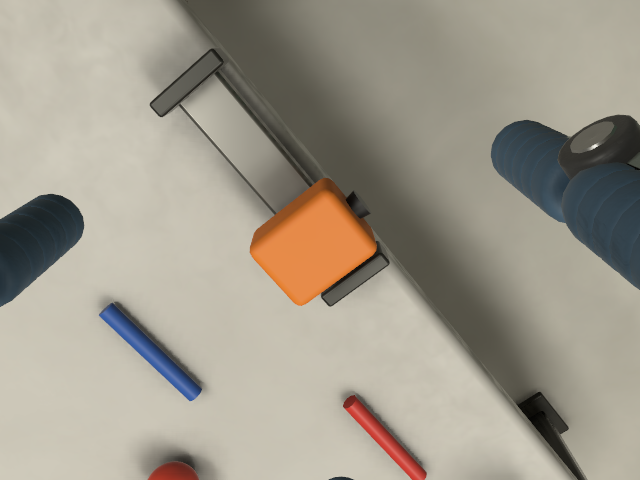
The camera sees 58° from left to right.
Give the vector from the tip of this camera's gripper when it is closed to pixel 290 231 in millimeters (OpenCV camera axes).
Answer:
(-19, -25, 280)

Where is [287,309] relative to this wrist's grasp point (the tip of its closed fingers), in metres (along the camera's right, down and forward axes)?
(-0.029, 0.052, 0.415)

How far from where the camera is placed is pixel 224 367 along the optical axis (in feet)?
1.980

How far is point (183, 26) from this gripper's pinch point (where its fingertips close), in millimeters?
394

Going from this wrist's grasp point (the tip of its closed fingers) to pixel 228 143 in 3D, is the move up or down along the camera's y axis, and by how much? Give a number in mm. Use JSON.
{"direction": "up", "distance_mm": 101}

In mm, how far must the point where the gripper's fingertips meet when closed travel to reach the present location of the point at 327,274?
293

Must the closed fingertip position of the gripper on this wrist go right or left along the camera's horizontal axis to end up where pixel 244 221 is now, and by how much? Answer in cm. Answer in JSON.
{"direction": "left", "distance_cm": 6.8}

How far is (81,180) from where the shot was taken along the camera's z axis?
0.532 m

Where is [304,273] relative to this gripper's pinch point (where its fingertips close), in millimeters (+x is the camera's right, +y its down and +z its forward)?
(-8, 8, 292)

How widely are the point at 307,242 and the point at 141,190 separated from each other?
18.6 cm

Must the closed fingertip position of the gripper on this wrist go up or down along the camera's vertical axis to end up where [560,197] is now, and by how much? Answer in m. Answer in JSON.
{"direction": "up", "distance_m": 0.027}

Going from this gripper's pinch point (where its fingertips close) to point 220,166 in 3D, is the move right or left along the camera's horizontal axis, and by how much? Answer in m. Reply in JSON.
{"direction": "left", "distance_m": 0.088}

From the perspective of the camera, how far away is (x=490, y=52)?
124.1 cm

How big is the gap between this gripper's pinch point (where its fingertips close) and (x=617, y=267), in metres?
0.094

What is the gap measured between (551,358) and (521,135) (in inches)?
60.08

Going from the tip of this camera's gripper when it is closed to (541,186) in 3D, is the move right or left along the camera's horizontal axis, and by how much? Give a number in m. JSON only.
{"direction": "right", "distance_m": 0.049}

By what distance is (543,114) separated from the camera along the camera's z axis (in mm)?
1289

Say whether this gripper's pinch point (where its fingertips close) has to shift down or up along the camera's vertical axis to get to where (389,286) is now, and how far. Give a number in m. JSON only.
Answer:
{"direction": "down", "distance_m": 0.028}

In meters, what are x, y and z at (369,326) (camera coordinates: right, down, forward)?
(0.051, 0.089, 0.589)

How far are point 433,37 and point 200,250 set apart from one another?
0.882 metres
